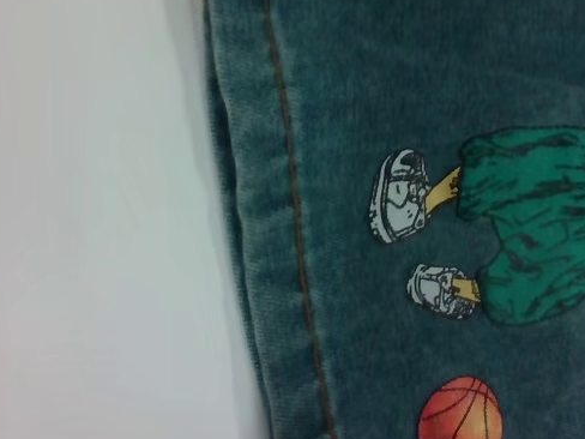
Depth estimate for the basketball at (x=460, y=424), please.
Approx. 0.206 m
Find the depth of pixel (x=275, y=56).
Approx. 0.178 m
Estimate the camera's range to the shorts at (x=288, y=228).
Approx. 0.184 m
